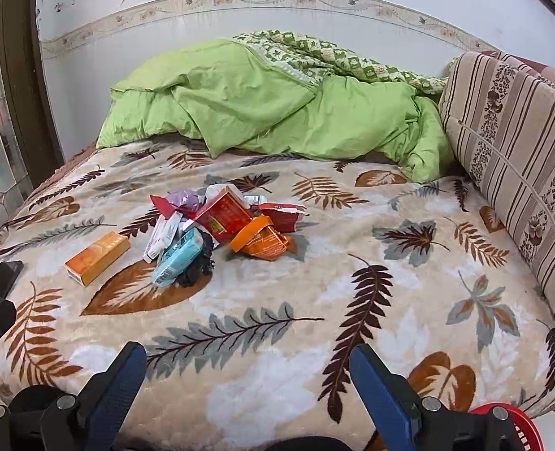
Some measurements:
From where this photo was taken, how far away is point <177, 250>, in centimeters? 31.0 centimeters
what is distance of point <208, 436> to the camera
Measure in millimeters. 198 millimeters
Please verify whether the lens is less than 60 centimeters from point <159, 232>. Yes
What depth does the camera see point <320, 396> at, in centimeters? 22.9 centimeters
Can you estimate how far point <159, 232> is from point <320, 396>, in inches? 12.1 inches
